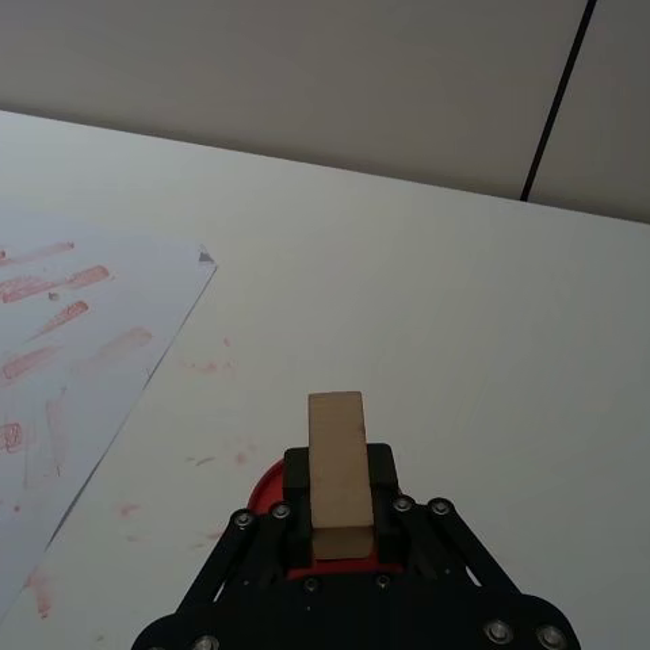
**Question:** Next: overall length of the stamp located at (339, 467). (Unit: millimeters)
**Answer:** I'd say 49 millimeters.

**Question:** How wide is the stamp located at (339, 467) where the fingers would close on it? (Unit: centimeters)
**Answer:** Close to 1.7 centimeters.

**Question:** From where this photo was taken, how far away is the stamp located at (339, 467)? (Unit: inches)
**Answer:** Approximately 6.1 inches.

